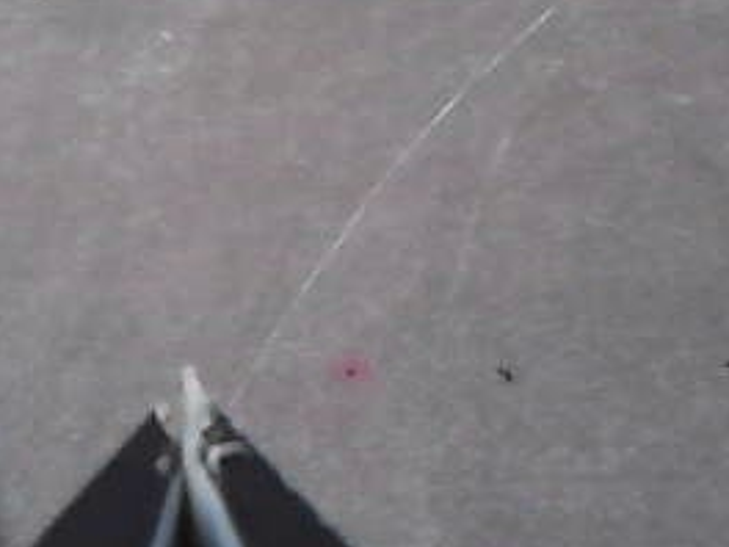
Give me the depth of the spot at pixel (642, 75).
Roughly 41.6 centimetres.
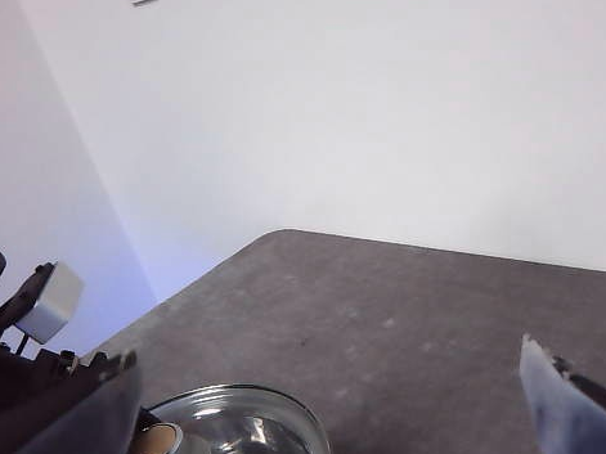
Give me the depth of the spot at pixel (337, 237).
Roughly 107.8 centimetres.
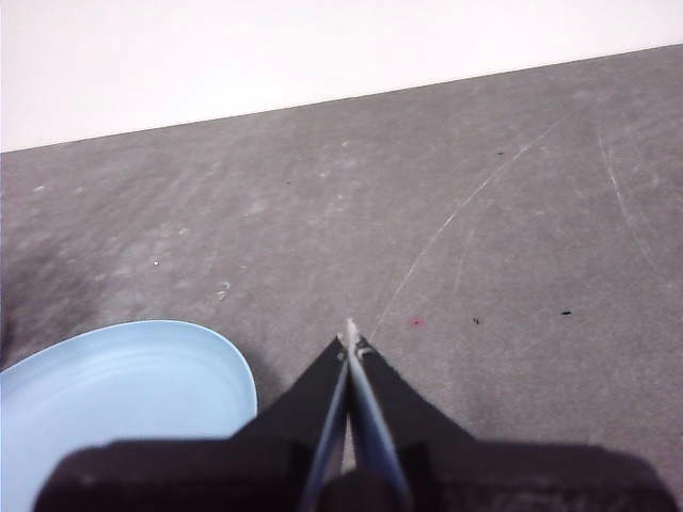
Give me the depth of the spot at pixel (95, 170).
Roughly 67.2 centimetres.
